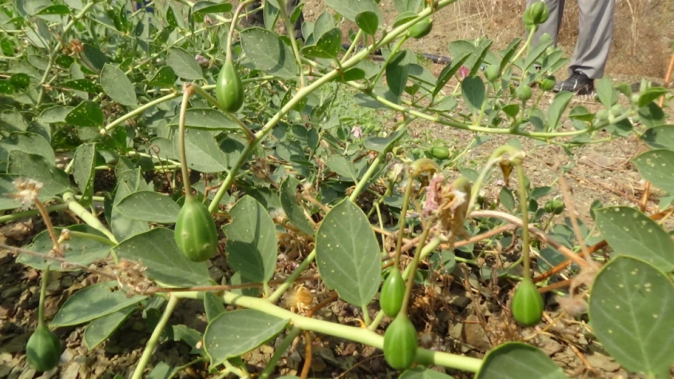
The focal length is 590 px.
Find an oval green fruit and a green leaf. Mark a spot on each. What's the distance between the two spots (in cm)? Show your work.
Oval green fruit: at (195, 231), depth ≈ 27.0 cm
Green leaf: at (348, 254), depth ≈ 28.3 cm
Difference in the image plane ≈ 7.1 cm
Depth difference = 28.3 - 27.0 = 1.3 cm
Distance = √(difference in the image plane² + depth difference²) = √(7.1² + 1.3²) = 7.2 cm
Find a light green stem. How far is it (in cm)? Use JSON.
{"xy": [343, 332], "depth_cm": 27.3}
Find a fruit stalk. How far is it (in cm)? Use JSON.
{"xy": [182, 140], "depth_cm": 27.0}
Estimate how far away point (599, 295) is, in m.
0.216
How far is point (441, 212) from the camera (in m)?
0.247
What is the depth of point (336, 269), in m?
0.284
